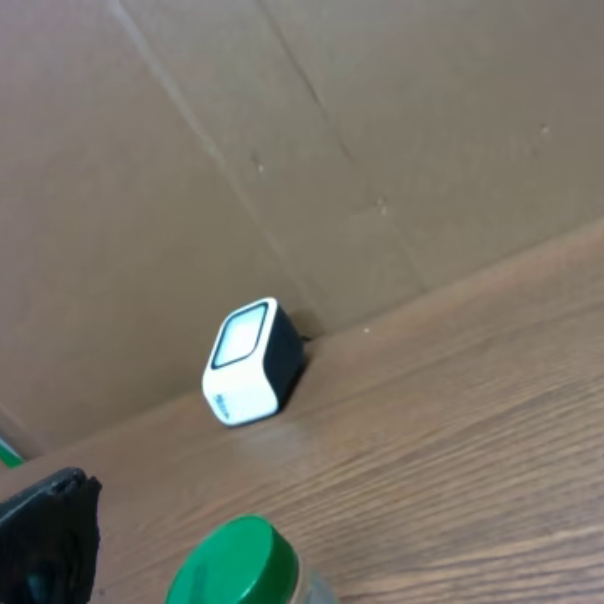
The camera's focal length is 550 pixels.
I need to line up with the round green lid. How far sideways?
A. left by 7.1cm B. right by 7.1cm
Answer: A
By how much should the gripper move forward to bring its tips level with the round green lid?
A. 23.8cm B. 11.7cm
Answer: B
